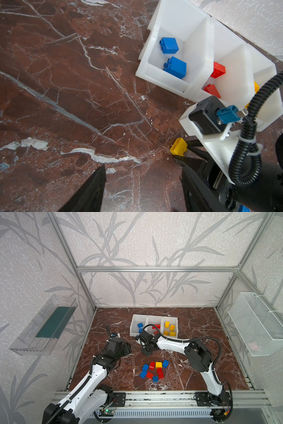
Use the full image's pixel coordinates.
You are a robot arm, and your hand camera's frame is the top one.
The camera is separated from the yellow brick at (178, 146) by 9.2 in.
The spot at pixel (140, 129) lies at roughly 9.0 in from the camera.
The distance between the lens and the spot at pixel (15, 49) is 7.5 in.
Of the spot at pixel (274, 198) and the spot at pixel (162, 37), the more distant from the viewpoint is the spot at pixel (162, 37).
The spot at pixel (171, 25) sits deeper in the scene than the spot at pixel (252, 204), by 6.6 in.
